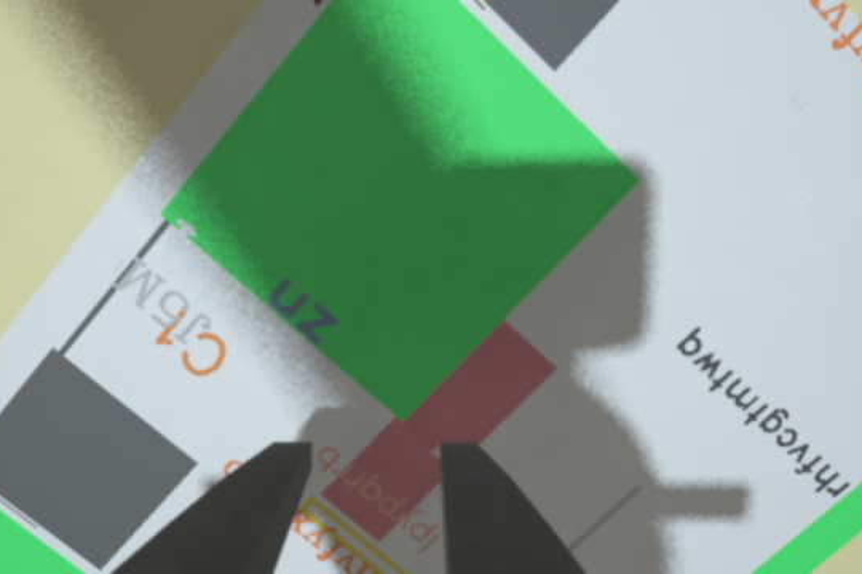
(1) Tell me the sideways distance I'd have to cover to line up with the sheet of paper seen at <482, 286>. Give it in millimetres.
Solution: Right 25 mm
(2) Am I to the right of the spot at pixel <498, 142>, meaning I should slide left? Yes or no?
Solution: No
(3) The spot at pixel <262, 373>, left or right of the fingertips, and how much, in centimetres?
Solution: Left 3.3 cm
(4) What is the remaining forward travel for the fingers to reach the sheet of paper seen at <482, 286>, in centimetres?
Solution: 2.8 cm
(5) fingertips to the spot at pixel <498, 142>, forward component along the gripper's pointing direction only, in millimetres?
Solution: 28 mm
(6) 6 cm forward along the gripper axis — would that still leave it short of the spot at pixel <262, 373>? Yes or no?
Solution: No
